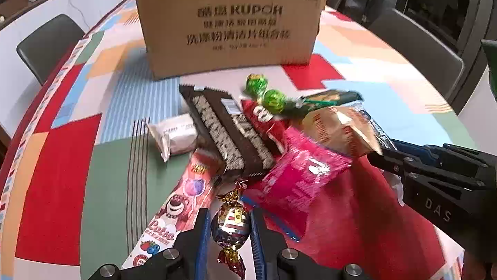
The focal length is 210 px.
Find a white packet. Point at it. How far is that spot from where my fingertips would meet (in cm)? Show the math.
Where the fingertips would meet: at (229, 216), depth ≈ 13.1 cm
White packet: at (174, 135), depth ≈ 17.1 cm
Ahead = object depth - fingertip depth = 17.1 - 13.1 = 4.0 cm
Right of the fingertips ≈ -4.6 cm
Down from the fingertips ≈ -5.6 cm
Straight-line distance = √(ahead² + right² + down²) = √(4.0² + (-4.6)² + (-5.6)²) = 8.3 cm
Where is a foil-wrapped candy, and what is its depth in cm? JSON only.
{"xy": [231, 227], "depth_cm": 10.7}
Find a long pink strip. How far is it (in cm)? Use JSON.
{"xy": [177, 212], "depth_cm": 14.9}
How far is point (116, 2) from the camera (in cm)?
131.7
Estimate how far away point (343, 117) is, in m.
0.153
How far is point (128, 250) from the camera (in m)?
0.141
